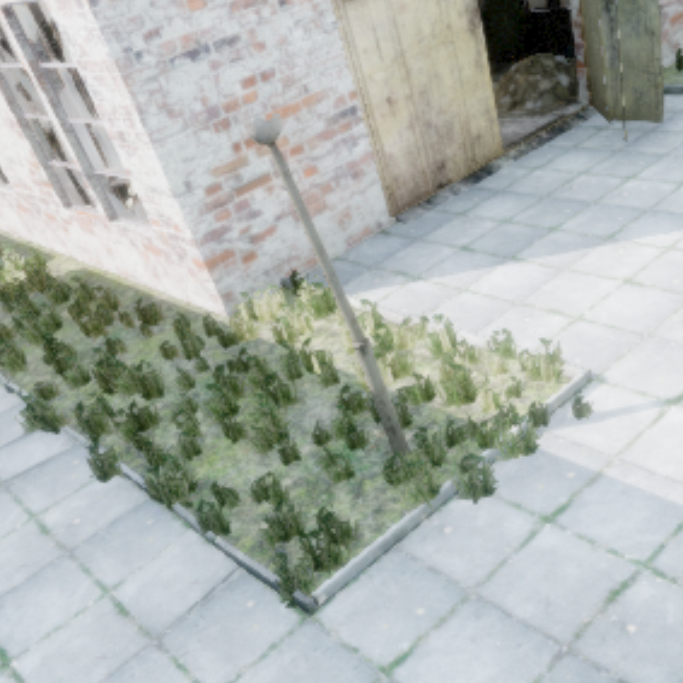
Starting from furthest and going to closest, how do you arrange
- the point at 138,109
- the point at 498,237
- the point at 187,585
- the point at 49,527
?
the point at 498,237 → the point at 138,109 → the point at 49,527 → the point at 187,585

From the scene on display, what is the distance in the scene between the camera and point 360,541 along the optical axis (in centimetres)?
702

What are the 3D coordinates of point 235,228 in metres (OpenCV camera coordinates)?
(-1.44, -1.52, 12.17)

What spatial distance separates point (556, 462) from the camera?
281 inches

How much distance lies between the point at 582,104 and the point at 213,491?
40.1 ft

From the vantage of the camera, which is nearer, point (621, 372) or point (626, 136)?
point (621, 372)

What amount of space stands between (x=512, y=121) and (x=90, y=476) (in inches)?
459

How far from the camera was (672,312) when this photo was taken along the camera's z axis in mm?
8844

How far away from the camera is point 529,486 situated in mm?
6961

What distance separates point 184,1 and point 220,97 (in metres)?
1.14

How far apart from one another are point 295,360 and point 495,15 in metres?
14.7

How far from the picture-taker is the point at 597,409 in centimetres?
767

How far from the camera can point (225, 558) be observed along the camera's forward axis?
7.28 metres

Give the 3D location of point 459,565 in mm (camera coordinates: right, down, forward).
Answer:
(1013, 1934, 6343)

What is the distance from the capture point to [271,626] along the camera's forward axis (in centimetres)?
643

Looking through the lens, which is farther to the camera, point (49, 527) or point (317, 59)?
point (317, 59)

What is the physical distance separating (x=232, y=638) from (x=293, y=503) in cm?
171

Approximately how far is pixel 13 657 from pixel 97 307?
7.07m

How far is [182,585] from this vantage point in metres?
7.19

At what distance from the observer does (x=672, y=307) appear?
894cm

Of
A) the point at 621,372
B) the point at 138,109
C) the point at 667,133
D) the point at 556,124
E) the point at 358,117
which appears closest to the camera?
the point at 621,372

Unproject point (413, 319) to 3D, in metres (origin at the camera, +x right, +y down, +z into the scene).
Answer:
(0.99, -0.22, 10.28)
